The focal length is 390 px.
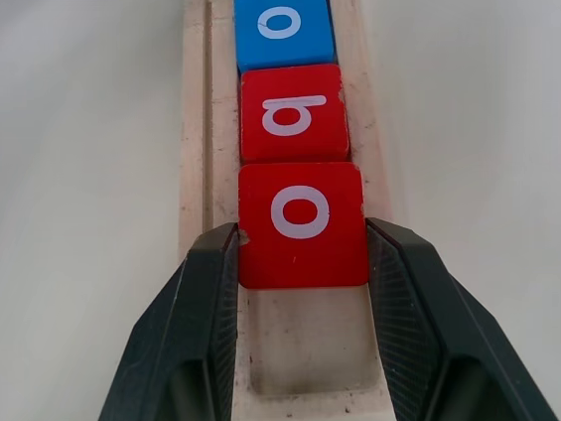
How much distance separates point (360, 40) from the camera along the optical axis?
13.1 centimetres

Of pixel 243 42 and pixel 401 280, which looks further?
pixel 243 42

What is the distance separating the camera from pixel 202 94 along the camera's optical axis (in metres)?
0.13

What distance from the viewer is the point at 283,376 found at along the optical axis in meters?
0.10

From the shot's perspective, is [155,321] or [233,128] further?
[233,128]

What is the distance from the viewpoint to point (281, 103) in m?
0.12

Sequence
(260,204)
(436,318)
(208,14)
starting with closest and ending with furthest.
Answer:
1. (436,318)
2. (260,204)
3. (208,14)

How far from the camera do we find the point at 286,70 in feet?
0.40

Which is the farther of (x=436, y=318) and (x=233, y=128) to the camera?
(x=233, y=128)

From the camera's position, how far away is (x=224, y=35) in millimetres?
134

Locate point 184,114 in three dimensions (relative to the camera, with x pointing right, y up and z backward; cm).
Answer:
(-3.2, 3.2, -12.9)

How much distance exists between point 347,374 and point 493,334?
1.90 inches

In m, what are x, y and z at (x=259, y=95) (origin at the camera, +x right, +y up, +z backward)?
(-0.006, 0.035, -0.119)

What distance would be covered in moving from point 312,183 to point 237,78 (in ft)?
0.17

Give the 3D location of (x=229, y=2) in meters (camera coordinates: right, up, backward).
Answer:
(-0.018, 0.075, -0.138)

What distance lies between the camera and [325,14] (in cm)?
12.6

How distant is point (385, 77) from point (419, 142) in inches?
1.05

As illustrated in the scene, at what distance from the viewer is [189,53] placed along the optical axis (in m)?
0.14

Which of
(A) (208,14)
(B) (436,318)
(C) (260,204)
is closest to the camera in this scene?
(B) (436,318)

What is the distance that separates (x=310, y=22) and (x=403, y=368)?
10.6 cm

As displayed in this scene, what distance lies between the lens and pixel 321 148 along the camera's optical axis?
0.369ft

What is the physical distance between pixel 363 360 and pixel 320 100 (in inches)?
2.89

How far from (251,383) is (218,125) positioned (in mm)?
76
